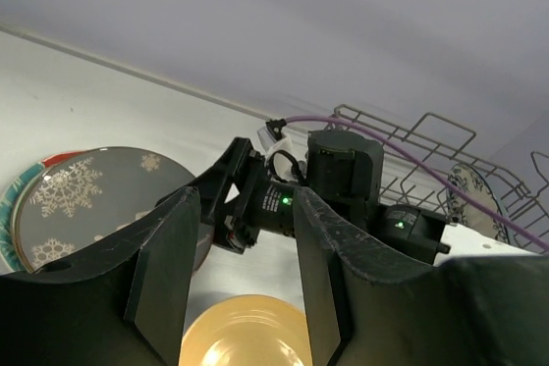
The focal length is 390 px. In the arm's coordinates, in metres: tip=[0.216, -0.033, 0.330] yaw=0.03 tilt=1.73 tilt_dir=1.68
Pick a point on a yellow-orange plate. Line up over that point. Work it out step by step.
Yellow-orange plate: pixel (239, 342)
Where the gripper would land: below the picture
Offset right in the picture ≈ 0.126 m
Offset up in the picture ≈ 0.078 m
Picture right, in the arm's axes = (cos(yaw), sin(yaw)) = (cos(0.03), sin(0.03)) = (1.000, 0.030)
Picture up, in the arm's axes = (-sin(yaw), cos(yaw)) = (-0.030, 1.000)
Move = offset right * picture right + offset up * picture up = 0.126 * (1.000, 0.030) + 0.078 * (-0.030, 1.000) = (0.124, 0.082) m
Goal = tip + move = (0.216, -0.033) + (0.124, 0.082) = (0.340, 0.049) m
Length of the move = sqrt(0.124^2 + 0.082^2) = 0.149 m
Lined up before the move (within 0.02 m)? 0.149 >= 0.02, so no
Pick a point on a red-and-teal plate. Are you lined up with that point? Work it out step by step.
Red-and-teal plate: pixel (5, 225)
Where the gripper would land: below the picture
Offset right in the picture ≈ -0.143 m
Offset up in the picture ≈ 0.147 m
Picture right, in the arm's axes = (cos(yaw), sin(yaw)) = (cos(0.03), sin(0.03)) = (1.000, 0.030)
Picture up, in the arm's axes = (-sin(yaw), cos(yaw)) = (-0.030, 1.000)
Move = offset right * picture right + offset up * picture up = -0.143 * (1.000, 0.030) + 0.147 * (-0.030, 1.000) = (-0.147, 0.143) m
Goal = tip + move = (0.216, -0.033) + (-0.147, 0.143) = (0.069, 0.110) m
Length of the move = sqrt((-0.147)^2 + 0.143^2) = 0.205 m
Lined up (within 0.02 m)? 0.205 >= 0.02, so no
